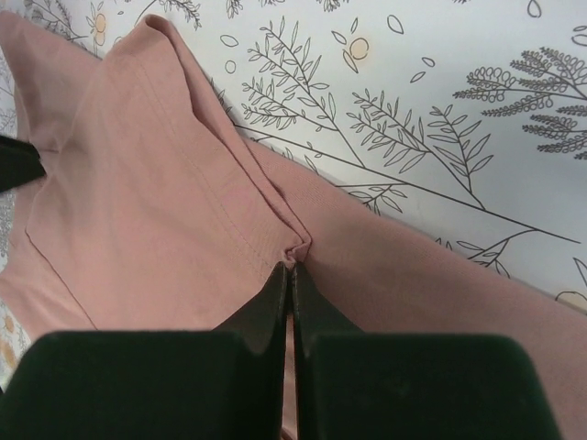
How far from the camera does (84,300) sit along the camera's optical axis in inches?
9.59

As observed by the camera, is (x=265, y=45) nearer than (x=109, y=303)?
Yes

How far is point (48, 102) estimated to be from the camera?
0.243 meters

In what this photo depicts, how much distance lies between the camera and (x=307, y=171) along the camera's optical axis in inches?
5.72

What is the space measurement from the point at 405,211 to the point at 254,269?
7.1 cm

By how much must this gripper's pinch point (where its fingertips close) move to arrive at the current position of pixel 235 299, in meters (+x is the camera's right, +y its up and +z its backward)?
(-0.026, -0.017, -0.022)

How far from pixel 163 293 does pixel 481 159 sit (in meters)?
0.169

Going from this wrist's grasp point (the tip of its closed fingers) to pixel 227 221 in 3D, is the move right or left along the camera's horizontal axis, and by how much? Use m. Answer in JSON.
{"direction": "left", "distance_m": 0.030}

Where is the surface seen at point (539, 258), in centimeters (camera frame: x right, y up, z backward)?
(7.4, -1.0, -10.7)

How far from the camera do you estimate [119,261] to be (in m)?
0.219

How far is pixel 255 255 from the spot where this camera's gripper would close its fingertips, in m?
0.020

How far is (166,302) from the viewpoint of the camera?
199 mm

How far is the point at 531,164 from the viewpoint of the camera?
0.345 ft

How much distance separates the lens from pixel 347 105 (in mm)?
134

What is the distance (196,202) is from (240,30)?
80mm

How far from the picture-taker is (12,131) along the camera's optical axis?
0.295 meters

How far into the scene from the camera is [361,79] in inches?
5.10

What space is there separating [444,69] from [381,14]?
0.030m

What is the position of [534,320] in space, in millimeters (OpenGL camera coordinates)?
(73, -29, -108)

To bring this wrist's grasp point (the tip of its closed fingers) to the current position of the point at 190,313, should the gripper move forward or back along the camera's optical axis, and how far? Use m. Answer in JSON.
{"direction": "forward", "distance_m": 0.041}

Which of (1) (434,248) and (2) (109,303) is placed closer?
(1) (434,248)

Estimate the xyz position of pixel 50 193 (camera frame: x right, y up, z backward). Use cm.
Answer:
(-17.2, 2.1, -25.3)

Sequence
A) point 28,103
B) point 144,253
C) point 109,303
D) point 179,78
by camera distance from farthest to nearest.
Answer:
point 28,103, point 109,303, point 144,253, point 179,78

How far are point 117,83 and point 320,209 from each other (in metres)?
0.139

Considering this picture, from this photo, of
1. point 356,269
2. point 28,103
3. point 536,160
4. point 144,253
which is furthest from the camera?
point 28,103

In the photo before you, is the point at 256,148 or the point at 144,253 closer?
the point at 256,148
